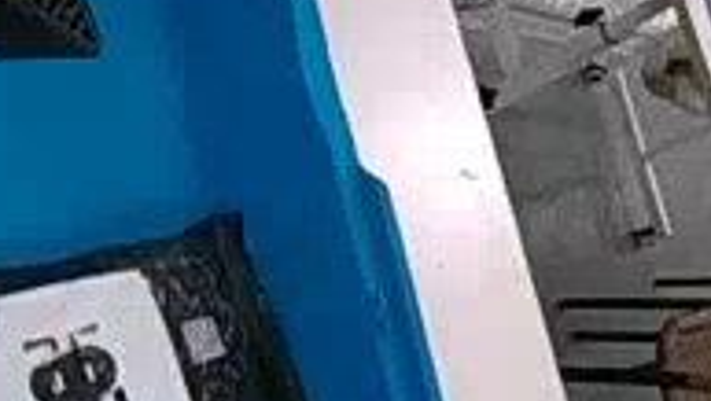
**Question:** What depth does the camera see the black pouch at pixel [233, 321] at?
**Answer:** 28.3 centimetres

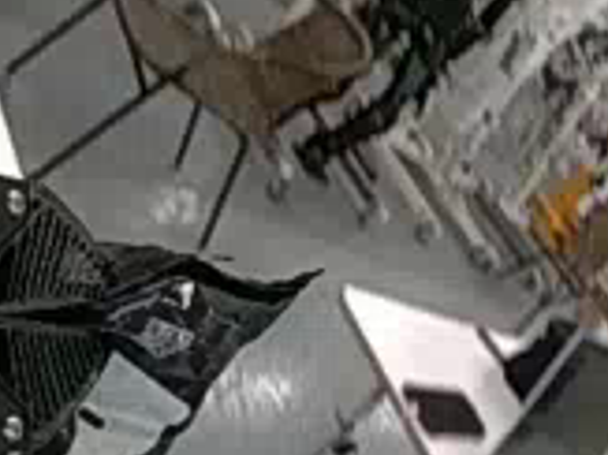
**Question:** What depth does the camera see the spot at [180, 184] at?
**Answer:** 261.2 centimetres

